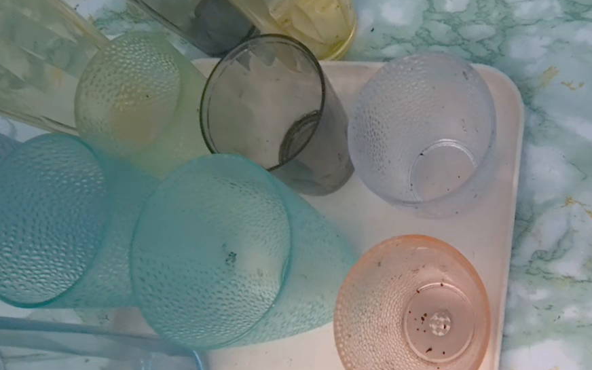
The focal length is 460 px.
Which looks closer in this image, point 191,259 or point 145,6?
point 191,259

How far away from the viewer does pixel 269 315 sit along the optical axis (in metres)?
0.190

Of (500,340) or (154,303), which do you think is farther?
(500,340)

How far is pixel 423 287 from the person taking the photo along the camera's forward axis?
10.42 inches

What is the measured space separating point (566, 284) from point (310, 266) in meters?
0.153

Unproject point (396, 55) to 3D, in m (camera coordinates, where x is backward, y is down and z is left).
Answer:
(-0.326, -0.085, -0.073)

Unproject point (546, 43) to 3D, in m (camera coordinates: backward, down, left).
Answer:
(-0.278, -0.087, -0.162)

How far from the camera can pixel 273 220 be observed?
19.8 centimetres

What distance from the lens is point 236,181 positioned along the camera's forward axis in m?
0.211

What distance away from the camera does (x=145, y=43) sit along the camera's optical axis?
30.6cm

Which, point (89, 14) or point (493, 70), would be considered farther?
point (89, 14)

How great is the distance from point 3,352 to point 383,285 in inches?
6.46

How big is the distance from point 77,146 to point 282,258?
4.84 inches

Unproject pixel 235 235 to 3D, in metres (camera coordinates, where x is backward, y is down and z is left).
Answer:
(-0.207, 0.021, 0.023)

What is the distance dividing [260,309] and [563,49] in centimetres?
23.9

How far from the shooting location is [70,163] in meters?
0.256

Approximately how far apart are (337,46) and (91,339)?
22.4 centimetres

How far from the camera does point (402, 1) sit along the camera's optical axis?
1.097 ft

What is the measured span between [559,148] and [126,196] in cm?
24.0

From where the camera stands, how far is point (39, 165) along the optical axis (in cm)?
26.4

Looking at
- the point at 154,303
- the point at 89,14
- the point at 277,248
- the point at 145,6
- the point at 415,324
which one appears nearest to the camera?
the point at 277,248

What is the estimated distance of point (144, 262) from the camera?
0.727 ft

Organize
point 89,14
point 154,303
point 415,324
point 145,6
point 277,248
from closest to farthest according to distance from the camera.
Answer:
point 277,248 → point 154,303 → point 415,324 → point 145,6 → point 89,14
